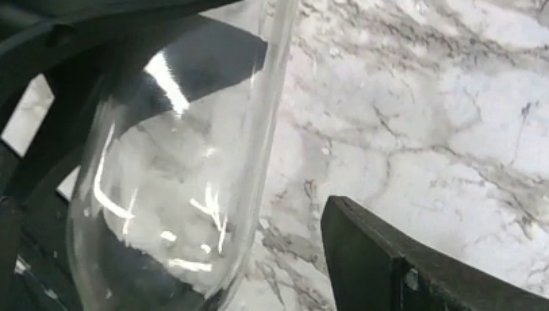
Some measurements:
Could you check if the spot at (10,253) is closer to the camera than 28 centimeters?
Yes
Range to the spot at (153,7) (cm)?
16.4 centimeters
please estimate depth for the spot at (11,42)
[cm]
14.4 centimeters
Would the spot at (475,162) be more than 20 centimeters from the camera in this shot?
Yes
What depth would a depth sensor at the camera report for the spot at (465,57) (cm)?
41.9 centimeters
